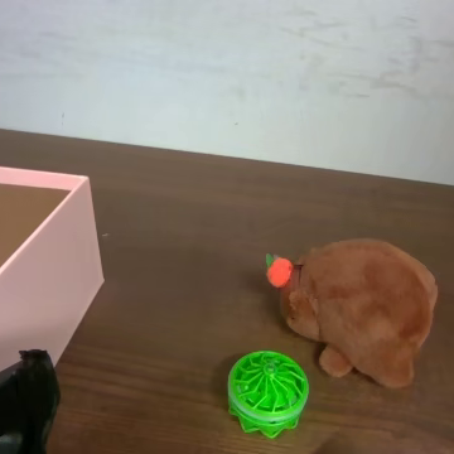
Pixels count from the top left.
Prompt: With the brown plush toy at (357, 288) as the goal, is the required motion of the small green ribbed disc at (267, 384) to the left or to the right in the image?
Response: Right

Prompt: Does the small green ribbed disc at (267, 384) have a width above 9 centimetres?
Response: No

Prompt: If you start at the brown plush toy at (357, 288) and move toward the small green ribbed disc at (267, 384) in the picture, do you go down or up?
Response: Down

